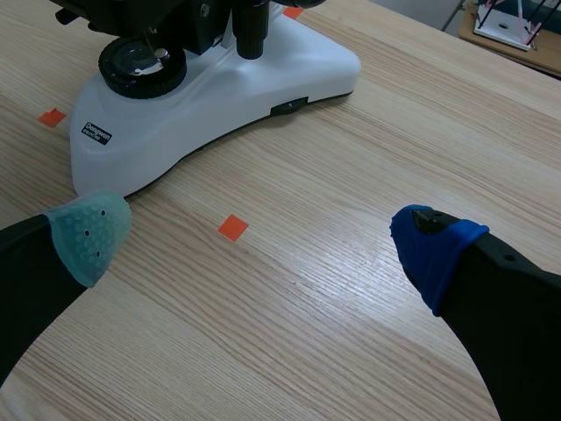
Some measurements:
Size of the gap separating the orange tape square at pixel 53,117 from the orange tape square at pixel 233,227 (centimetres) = 19.6
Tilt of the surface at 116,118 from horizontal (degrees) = 23
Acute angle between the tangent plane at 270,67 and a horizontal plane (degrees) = 15
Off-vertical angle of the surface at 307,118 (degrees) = 90
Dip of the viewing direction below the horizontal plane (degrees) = 63
